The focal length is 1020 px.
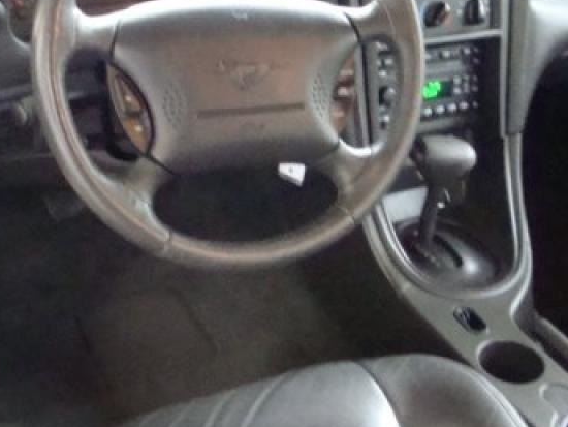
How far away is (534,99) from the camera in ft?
7.48

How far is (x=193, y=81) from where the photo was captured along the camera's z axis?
3.73ft

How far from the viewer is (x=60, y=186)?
1661 millimetres

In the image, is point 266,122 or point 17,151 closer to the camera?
point 266,122

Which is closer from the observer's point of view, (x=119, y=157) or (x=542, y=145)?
(x=119, y=157)

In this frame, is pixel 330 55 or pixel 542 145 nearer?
pixel 330 55

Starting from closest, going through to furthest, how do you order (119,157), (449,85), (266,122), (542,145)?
(266,122) → (119,157) → (449,85) → (542,145)

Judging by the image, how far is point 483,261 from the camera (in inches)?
70.6

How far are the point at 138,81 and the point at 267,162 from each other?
7.4 inches

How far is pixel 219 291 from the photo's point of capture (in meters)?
2.03

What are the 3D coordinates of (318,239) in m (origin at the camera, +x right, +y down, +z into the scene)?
(0.04, 0.03, 1.17)

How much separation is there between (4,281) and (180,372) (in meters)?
0.38

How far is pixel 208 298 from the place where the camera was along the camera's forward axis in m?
2.02

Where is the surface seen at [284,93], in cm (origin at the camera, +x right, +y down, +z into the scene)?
(0, -14, 119)

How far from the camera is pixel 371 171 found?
1.22 meters

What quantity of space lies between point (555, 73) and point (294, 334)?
721mm

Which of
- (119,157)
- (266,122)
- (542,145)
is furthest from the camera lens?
(542,145)

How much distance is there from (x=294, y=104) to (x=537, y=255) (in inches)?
48.2

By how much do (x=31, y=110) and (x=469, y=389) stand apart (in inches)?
27.4

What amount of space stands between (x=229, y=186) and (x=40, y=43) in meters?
0.97

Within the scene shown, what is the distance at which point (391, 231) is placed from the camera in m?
1.71

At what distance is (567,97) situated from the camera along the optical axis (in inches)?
93.0

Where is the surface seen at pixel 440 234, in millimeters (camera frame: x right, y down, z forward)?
(277, 36, 1825)
